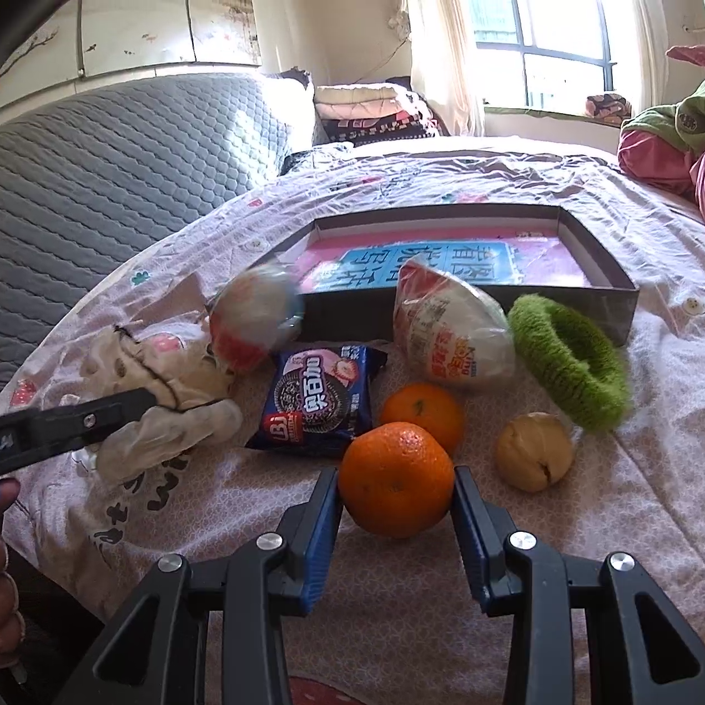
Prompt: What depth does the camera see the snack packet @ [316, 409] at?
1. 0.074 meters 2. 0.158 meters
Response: 2

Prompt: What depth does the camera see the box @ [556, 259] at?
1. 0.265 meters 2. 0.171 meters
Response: 1

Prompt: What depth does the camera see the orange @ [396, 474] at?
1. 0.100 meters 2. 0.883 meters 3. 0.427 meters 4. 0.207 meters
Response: 1

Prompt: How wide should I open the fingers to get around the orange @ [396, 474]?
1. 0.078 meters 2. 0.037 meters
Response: 2

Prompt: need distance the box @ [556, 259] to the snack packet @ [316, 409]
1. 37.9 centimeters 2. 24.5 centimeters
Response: 2

